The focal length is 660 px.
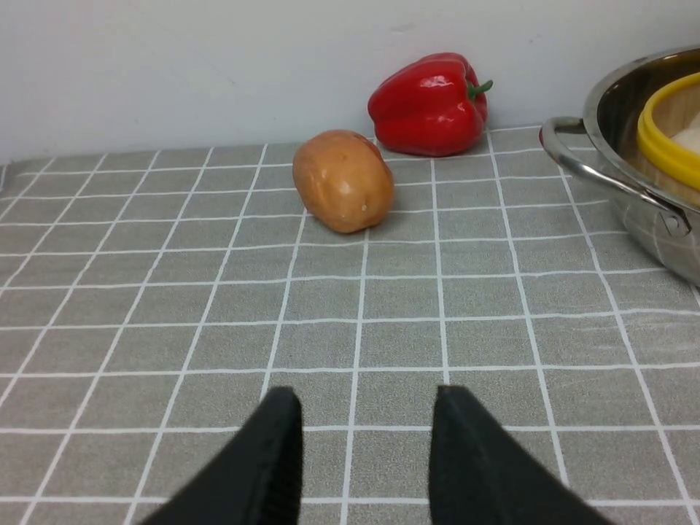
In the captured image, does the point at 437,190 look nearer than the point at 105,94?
Yes

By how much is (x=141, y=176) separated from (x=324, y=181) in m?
0.195

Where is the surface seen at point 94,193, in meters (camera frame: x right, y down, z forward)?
(-0.202, -0.054, 0.524)

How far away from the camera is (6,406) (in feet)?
1.126

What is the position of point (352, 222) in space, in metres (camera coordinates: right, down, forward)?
(0.002, -0.026, 0.424)

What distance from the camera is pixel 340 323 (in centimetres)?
37.5

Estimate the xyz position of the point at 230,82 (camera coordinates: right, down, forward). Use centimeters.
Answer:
(-9.8, -14.8, 54.6)

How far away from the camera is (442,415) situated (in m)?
0.104

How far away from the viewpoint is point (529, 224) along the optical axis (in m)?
0.437

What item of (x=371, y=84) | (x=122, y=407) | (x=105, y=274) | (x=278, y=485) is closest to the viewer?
(x=278, y=485)

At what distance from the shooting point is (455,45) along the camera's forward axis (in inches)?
20.61

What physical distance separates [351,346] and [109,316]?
0.151 m

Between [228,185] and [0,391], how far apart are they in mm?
229

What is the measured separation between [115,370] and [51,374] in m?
0.035

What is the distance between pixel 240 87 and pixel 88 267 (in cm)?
20.2

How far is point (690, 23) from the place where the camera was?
0.503m

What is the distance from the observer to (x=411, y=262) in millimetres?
416

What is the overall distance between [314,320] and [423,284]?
0.070 metres

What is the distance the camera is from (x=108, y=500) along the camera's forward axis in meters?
0.292

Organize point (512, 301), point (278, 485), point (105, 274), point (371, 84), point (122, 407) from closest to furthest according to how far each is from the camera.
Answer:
point (278, 485) < point (122, 407) < point (512, 301) < point (105, 274) < point (371, 84)

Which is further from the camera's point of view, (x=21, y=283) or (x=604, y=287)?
(x=21, y=283)

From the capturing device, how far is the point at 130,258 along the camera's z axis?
1.463 ft

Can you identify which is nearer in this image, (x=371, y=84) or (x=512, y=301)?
(x=512, y=301)
